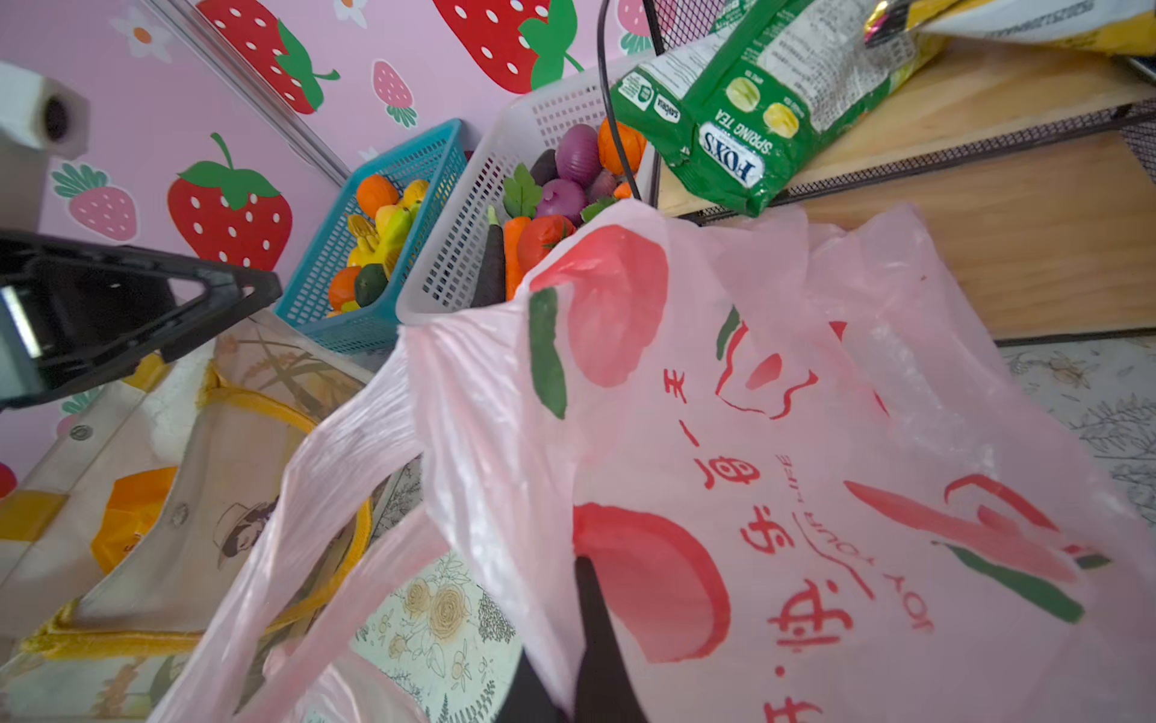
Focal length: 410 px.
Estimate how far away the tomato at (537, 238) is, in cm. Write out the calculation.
Real size ≈ 6.4 cm
Opposite edges: (517, 256), (564, 216)
Apparent size = √((564 - 517)² + (256 - 216)²) = 62 px
Depth = focal length × real size / apparent size = 410 × 6.4 / 62 = 42.3 cm
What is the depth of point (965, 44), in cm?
19.1
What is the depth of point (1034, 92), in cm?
16.7
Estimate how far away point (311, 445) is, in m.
0.118
